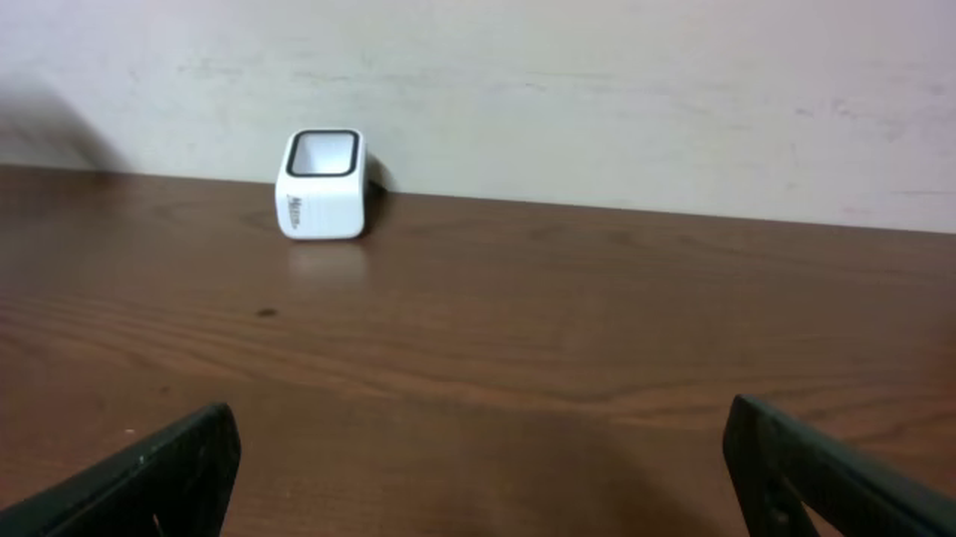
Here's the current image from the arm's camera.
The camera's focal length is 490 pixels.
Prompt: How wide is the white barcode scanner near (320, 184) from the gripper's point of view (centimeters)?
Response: Close to 9 cm.

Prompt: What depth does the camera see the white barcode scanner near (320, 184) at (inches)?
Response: 19 in, roughly.

